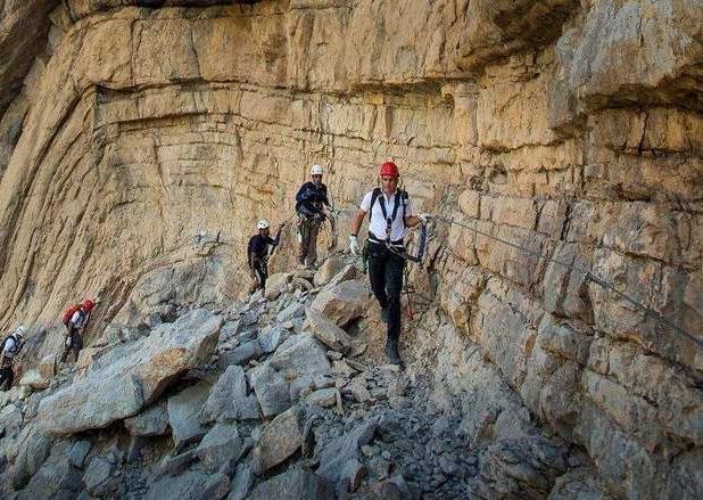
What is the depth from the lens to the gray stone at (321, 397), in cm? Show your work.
Edge pixels: (306, 397), (337, 397)
True size across the line of sight ≈ 31.0 cm
Size in pixels = 337 - 306 = 31 px
Focal length ≈ 680 px
Distance from the camera = focal length · true size / size in pixels = 680 · 31.0 / 31 = 680.0 cm
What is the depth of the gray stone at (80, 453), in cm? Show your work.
Edge pixels: (85, 439), (74, 466)
True size across the line of sight ≈ 34.9 cm
Size in pixels = √((85 - 74)² + (466 - 439)²) = 29 px
Distance from the camera = focal length · true size / size in pixels = 680 · 34.9 / 29 = 818.3 cm
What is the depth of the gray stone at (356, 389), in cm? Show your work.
Edge pixels: (350, 380), (373, 399)
True size across the line of sight ≈ 29.8 cm
Size in pixels = √((373 - 350)² + (399 - 380)²) = 30 px
Distance from the camera = focal length · true size / size in pixels = 680 · 29.8 / 30 = 675.5 cm
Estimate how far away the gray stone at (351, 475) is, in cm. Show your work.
Edge pixels: (358, 460), (343, 490)
True size across the line of sight ≈ 26.1 cm
Size in pixels = √((358 - 343)² + (490 - 460)²) = 34 px
Distance from the camera = focal length · true size / size in pixels = 680 · 26.1 / 34 = 522.0 cm
